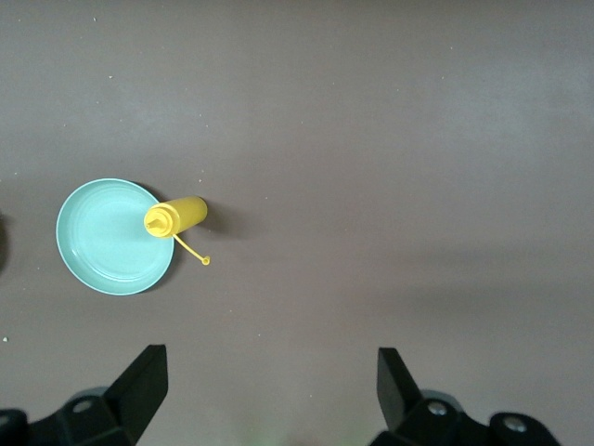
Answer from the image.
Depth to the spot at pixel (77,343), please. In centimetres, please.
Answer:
65.5
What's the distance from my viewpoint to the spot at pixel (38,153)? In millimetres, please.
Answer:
598
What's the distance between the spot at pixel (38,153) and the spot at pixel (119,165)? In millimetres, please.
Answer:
138
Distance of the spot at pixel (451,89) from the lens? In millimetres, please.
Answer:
570
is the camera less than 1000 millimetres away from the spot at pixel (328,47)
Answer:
Yes.
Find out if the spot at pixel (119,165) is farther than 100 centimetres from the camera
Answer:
No.
